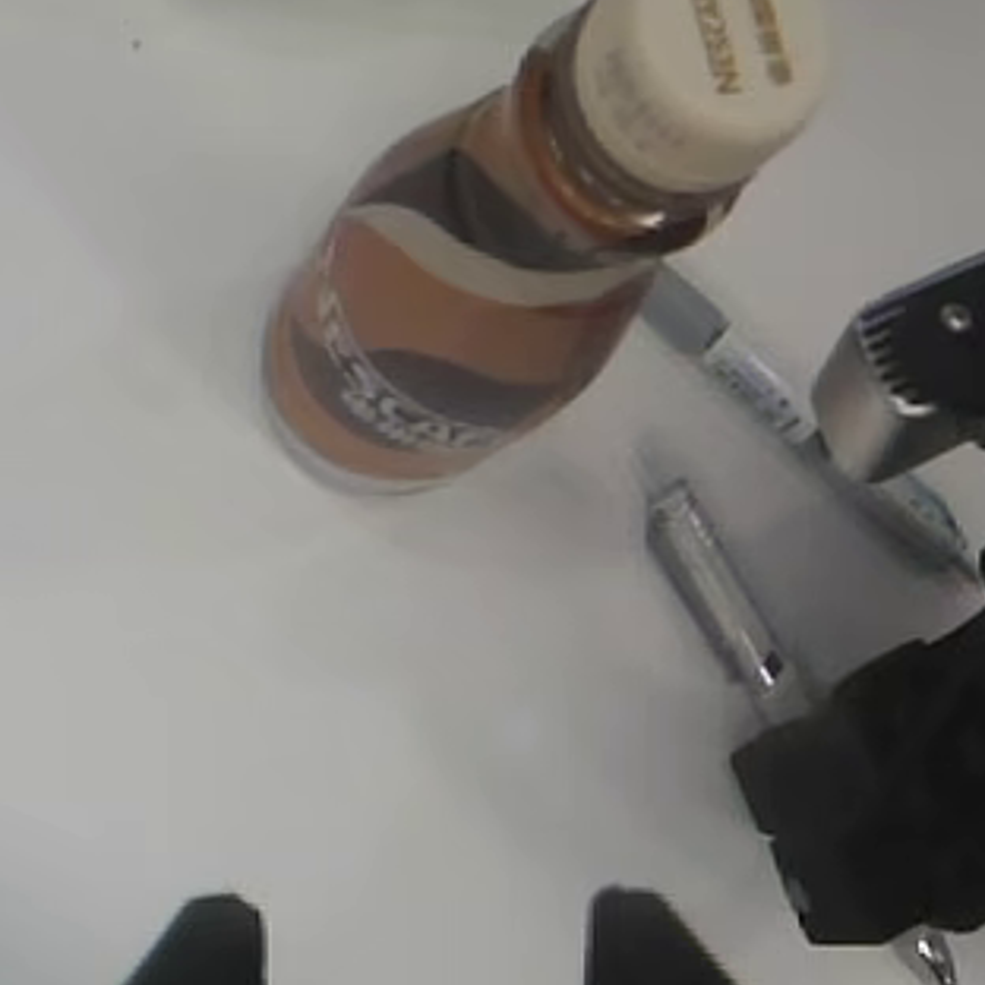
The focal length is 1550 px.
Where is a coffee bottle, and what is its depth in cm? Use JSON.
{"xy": [478, 279], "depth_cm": 25.3}
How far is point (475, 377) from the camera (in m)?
0.273
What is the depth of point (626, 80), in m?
0.203
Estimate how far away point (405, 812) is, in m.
0.346
